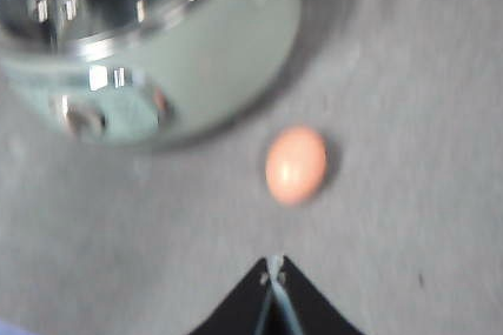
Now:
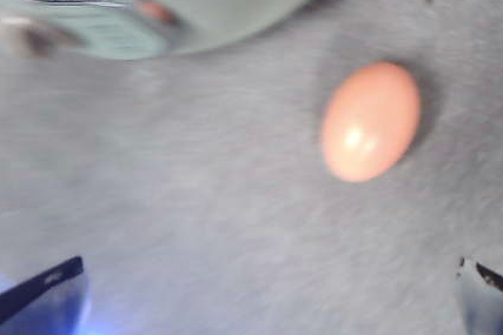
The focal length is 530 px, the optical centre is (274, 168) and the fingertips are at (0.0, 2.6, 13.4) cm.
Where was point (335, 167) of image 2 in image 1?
[276, 197]
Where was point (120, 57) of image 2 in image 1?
[127, 138]
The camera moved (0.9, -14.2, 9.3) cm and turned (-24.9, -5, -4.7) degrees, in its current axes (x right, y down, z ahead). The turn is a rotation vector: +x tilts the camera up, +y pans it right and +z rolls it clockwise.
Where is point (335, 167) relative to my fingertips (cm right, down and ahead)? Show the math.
Match in image 1: (276, 197)
Lens distortion: small
Without the rotation = (276, 197) rotated by (24.9, 5, 4.7) degrees = (333, -42)
Disparity in y = -42 - 167 = -209 px
Pixels from centre = -42 - 168 = -210 px
Depth = (focal length · move down - pixels from centre · move ahead) / disparity = (530 · (-14.2) - (-210) · 9.3) / (-209) = (-7526 - (-1953)) / (-209) = -5573 / (-209) = 26.7 cm
Right of the camera = (x - centre x) · depth / focal length = (335 - 274) · 26.7 / 530 = 3.1 cm
Down from the camera = (y - centre y) · depth / focal length = (167 - 168) · 26.7 / 530 = -0.1 cm
Offset = (right, down, depth) - fingertips = (3.1, -0.1, 26.7) - (0.0, 2.6, 13.4) = (3.1, -2.7, 13.3) cm
Between the fingers? no
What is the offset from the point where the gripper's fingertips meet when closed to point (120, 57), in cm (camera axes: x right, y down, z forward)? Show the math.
Match in image 1: (127, 138)
Lens distortion: small
Without the rotation = (127, 138) rotated by (24.9, 5, 4.7) degrees = (174, -124)
Disparity in y = -124 - 57 = -181 px
Pixels from centre = -124 - 168 = -292 px
Depth = (focal length · move down - pixels from centre · move ahead) / disparity = (530 · (-14.2) - (-292) · 9.3) / (-181) = (-7526 - (-2715.6)) / (-181) = -4810.4 / (-181) = 26.6 cm
Right of the camera = (x - centre x) · depth / focal length = (120 - 274) · 26.6 / 530 = -7.7 cm
Down from the camera = (y - centre y) · depth / focal length = (57 - 168) · 26.6 / 530 = -5.6 cm
Offset = (right, down, depth) - fingertips = (-7.7, -5.6, 26.6) - (0.0, 2.6, 13.4) = (-7.7, -8.2, 13.2) cm
Between the fingers? no
